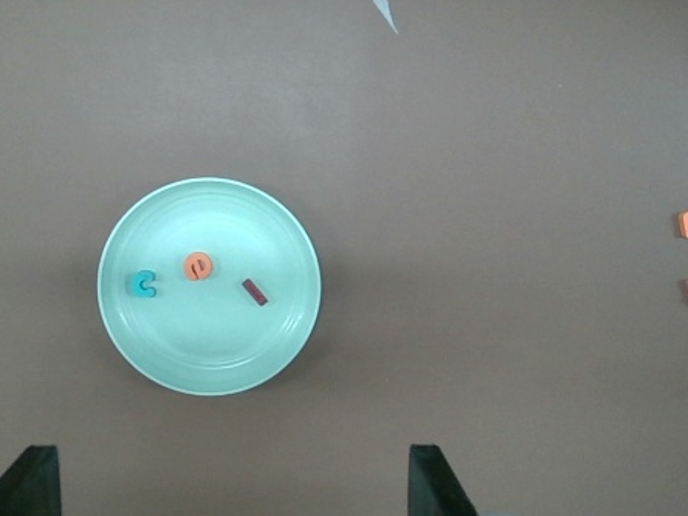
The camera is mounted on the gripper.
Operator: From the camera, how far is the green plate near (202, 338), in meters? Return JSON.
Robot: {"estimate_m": 0.550}
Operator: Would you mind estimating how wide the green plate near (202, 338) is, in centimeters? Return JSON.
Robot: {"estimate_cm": 19.8}
